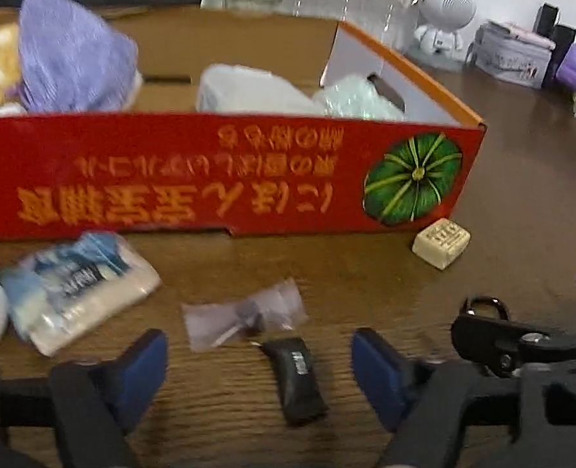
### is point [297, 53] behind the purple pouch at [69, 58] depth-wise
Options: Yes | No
Yes

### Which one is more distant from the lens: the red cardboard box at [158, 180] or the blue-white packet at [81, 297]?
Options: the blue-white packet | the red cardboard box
the red cardboard box

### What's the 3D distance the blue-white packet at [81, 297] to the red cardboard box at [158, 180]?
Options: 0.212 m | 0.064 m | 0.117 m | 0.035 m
0.064 m

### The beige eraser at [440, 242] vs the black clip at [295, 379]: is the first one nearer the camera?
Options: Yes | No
No

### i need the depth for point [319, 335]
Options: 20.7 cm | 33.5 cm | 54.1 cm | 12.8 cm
20.7 cm

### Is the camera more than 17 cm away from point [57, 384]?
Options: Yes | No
No

